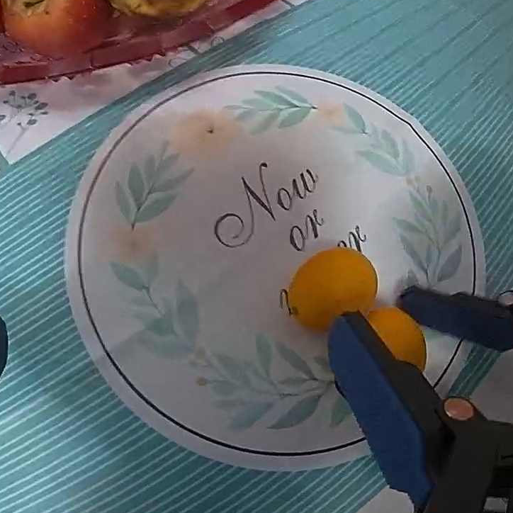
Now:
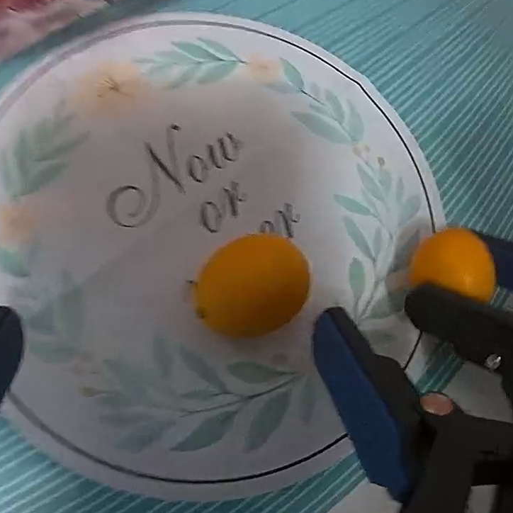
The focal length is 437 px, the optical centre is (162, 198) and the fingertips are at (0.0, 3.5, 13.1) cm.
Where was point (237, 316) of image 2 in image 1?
[325, 313]
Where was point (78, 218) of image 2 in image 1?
[189, 240]
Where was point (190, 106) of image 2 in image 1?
[274, 147]
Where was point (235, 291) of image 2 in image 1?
[324, 293]
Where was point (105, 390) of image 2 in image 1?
[216, 380]
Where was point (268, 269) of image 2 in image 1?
[344, 278]
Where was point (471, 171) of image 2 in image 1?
[503, 194]
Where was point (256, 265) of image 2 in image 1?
[334, 274]
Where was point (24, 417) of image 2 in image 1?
[147, 405]
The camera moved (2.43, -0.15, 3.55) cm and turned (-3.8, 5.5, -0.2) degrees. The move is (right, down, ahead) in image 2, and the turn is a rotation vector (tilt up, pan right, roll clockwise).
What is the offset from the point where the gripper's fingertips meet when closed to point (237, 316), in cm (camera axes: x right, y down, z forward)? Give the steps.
Same point in image 1: (325, 313)
Lens distortion: too large to triangulate
Estimated depth ≈ 12.1 cm
Right of the camera ≈ 2.2 cm
Down from the camera ≈ 3.4 cm
Offset = (right, down, depth) - fingertips = (2.2, 3.4, 12.1) - (0.0, 3.5, 13.1) = (2.2, -0.1, -1.0) cm
Between the fingers? maybe
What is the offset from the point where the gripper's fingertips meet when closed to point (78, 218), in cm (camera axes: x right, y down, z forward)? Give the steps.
Same point in image 1: (189, 240)
Lens distortion: small
Corrected for the turn = (189, 240) rotated by (3.8, -5.5, 0.2) degrees = (147, 211)
Parallax in x = 147 - 78 = 69 px
Pixels from centre = 147 - 162 = -15 px
Depth = (focal length · move right - pixels from centre · move ahead) / parallax = (437 · 2.43 - (-15) · 3.55) / 69 = (1061.91 - (-53.25)) / 69 = 1115.16 / 69 = 16.2 cm
Right of the camera = (x - centre x) · depth / focal length = (78 - 162) · 16.2 / 437 = -3.1 cm
Down from the camera = (y - centre y) · depth / focal length = (218 - 198) · 16.2 / 437 = 0.7 cm
Offset = (right, down, depth) - fingertips = (-3.1, 0.7, 16.2) - (0.0, 3.5, 13.1) = (-3.1, -2.8, 3.1) cm
Between the fingers? no
